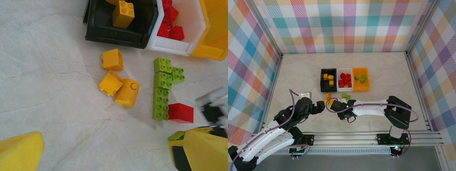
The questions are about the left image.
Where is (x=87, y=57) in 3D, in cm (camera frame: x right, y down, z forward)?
(-4.6, -5.2, 26.0)

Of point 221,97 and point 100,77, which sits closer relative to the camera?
point 221,97

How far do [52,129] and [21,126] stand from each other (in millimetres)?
41

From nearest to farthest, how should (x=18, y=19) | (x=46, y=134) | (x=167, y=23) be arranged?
(x=46, y=134), (x=18, y=19), (x=167, y=23)

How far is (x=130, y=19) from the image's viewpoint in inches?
10.98

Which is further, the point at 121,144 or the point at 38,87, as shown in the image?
the point at 121,144

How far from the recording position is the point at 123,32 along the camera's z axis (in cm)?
25.1

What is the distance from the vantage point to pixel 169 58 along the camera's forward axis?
337 mm

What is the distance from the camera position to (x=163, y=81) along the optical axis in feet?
0.931

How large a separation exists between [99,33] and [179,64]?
21.9cm

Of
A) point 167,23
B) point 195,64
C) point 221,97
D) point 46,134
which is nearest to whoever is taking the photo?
point 221,97

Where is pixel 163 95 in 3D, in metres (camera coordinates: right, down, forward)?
(0.106, 0.020, 0.289)

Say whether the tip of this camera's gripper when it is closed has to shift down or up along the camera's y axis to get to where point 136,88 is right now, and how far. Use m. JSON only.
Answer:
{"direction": "up", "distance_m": 0.030}

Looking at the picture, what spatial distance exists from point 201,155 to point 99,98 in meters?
0.188

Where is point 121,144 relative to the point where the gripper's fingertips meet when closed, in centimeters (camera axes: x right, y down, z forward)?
(1.7, 6.6, 15.0)

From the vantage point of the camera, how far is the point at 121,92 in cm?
24.4

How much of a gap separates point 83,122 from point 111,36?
15.6cm

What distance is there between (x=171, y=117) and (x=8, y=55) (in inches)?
11.97

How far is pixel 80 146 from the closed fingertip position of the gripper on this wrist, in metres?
0.147

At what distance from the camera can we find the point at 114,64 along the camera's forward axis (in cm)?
24.6

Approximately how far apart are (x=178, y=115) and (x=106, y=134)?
14.0cm

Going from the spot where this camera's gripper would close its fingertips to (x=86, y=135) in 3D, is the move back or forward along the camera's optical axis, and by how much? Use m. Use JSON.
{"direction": "forward", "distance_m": 0.132}

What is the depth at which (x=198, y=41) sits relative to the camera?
0.302m

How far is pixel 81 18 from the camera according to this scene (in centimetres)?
27.7

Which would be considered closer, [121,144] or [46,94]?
[46,94]

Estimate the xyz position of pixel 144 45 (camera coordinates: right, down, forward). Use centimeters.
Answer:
(6.4, -7.9, 27.3)

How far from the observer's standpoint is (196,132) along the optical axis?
0.084 meters
